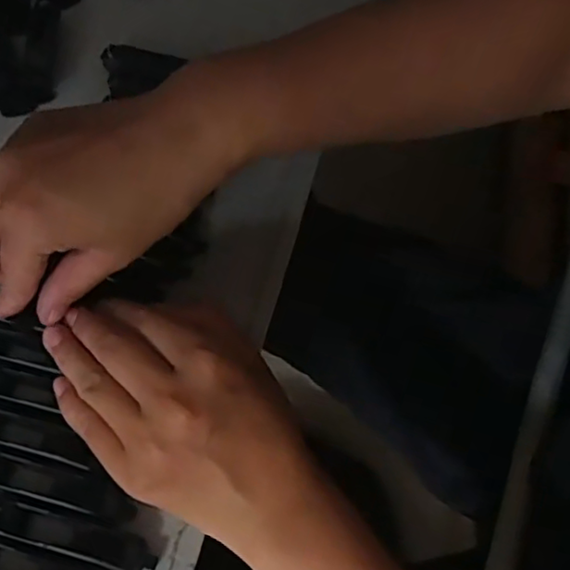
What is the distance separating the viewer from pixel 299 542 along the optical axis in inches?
10.39

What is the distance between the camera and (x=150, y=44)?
0.425 metres

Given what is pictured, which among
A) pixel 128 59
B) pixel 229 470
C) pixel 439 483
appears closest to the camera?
pixel 229 470

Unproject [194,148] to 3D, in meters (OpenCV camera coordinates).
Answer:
(-0.037, -0.052, 0.251)

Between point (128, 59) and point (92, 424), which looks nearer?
point (92, 424)

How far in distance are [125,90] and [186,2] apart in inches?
4.22

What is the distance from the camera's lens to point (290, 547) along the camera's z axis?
0.263m

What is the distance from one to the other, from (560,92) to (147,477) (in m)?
0.250

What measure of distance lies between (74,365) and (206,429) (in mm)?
70

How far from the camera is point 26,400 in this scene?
0.901ft

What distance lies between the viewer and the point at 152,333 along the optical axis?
259mm

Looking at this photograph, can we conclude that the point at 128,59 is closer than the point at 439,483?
Yes

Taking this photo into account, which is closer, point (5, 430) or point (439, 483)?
point (5, 430)

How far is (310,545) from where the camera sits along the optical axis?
0.264 metres

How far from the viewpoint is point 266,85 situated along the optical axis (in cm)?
27.4

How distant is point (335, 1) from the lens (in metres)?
0.500

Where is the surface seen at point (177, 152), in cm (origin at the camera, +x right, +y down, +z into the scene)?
(-4.3, -5.1, 24.7)

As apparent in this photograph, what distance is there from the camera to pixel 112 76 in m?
0.388

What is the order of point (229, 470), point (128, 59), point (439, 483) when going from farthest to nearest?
point (439, 483) > point (128, 59) > point (229, 470)

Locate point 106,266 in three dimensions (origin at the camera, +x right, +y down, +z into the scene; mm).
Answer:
(-76, -7, 262)

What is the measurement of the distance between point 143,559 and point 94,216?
0.149 metres

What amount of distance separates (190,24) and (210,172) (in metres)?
0.232
